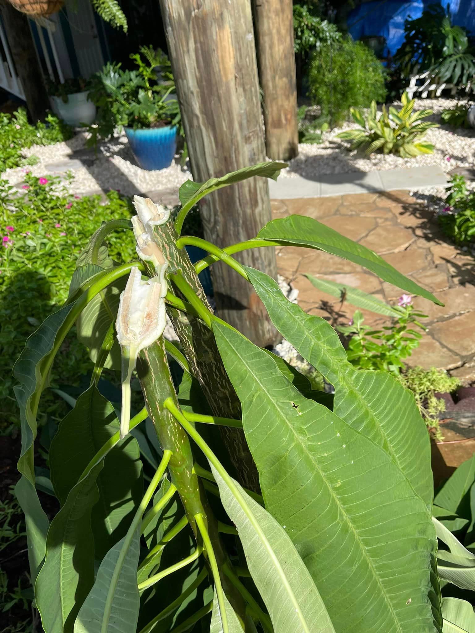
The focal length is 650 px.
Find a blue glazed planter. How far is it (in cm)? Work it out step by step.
Location: (152, 146)
Endpoints: (128, 142), (175, 150)
Size in the image = √((175 − 128)² + (150 − 142)²) = 48 px
Physical size ≈ 32.6 cm
Distance from the camera = focal length × physical size ÷ size in the image = 650 × 32.6 ÷ 48 = 441.5 cm
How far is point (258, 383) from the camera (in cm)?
120.8
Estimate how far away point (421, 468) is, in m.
1.319
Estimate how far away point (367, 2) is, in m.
6.564
